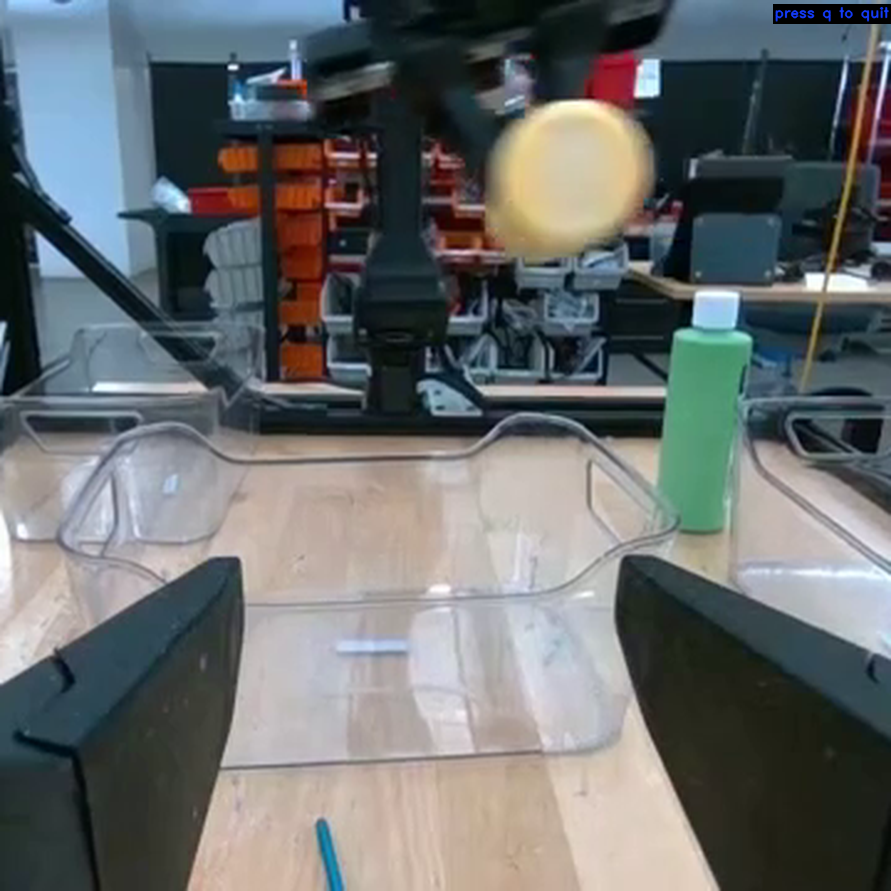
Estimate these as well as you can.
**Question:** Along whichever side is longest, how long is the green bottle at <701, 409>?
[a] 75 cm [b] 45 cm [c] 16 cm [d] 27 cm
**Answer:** c

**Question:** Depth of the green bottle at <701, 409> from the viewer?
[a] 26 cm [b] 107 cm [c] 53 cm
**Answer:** c

